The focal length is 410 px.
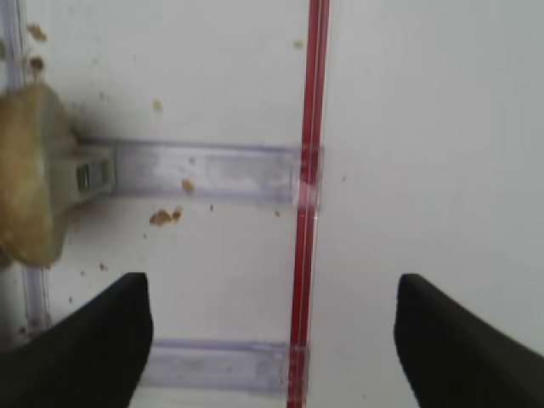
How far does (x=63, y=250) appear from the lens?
0.835 ft

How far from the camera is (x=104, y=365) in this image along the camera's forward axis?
0.297ft

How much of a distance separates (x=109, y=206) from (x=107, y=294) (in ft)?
0.517

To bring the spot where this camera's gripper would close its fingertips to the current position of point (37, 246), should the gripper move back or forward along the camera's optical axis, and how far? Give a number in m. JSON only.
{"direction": "forward", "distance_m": 0.055}

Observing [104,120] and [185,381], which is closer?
[104,120]

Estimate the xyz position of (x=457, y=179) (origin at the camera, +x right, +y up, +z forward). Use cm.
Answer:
(10.5, 0.7, 23.9)

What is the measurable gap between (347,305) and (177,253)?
0.360 feet

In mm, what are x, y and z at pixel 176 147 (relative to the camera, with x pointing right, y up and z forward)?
(-56, 25, 238)

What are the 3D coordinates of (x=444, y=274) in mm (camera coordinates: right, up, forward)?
(103, -50, 252)

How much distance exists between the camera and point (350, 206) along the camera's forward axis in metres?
0.244

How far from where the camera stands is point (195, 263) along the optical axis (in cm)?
25.5

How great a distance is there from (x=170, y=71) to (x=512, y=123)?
19.0cm

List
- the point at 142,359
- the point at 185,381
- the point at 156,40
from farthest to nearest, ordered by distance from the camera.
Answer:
the point at 185,381
the point at 156,40
the point at 142,359

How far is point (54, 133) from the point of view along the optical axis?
188 millimetres

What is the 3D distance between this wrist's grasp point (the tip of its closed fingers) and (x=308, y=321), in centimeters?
15.3

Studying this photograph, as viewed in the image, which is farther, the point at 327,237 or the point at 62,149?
the point at 327,237

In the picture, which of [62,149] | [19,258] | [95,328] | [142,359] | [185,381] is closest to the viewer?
[95,328]

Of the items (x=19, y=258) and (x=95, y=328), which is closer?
(x=95, y=328)

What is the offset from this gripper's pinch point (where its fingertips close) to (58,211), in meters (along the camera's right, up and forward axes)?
(-0.094, 0.024, 0.064)

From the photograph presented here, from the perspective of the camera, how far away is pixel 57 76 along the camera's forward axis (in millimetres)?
231

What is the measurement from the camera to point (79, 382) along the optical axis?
0.262 feet

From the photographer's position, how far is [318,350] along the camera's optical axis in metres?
0.267

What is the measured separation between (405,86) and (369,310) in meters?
0.136

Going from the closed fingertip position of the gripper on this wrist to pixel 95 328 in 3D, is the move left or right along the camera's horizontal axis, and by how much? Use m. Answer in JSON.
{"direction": "left", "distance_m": 0.037}

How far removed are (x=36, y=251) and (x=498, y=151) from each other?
9.36 inches

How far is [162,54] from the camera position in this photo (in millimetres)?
227
